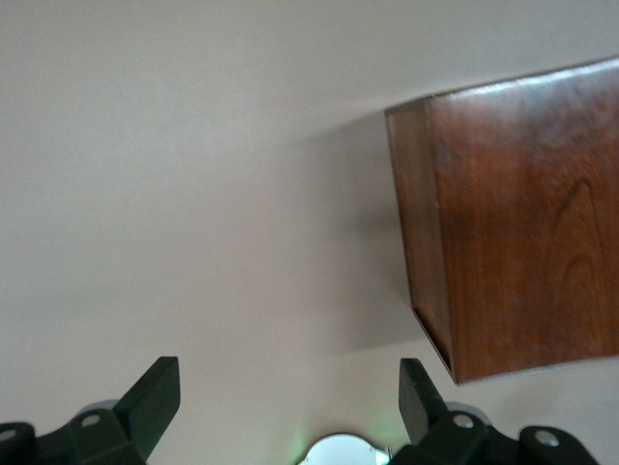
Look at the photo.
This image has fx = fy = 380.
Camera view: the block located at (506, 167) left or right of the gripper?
Right.

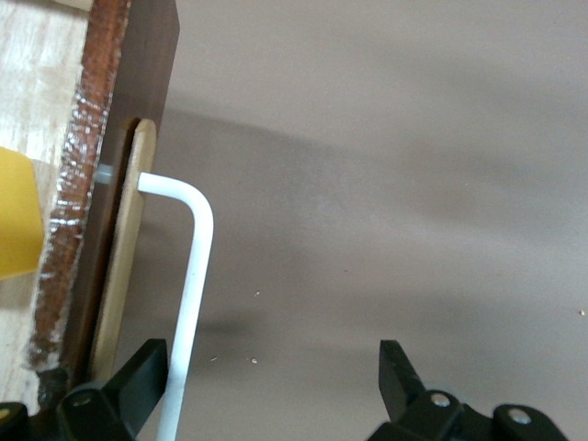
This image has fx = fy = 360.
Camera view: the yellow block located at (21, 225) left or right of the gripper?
Left.

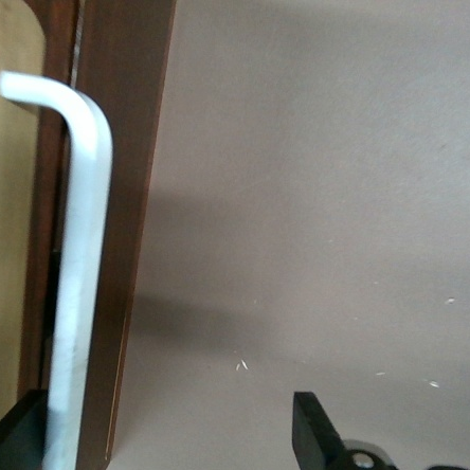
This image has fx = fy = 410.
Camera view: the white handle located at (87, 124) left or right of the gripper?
Left.

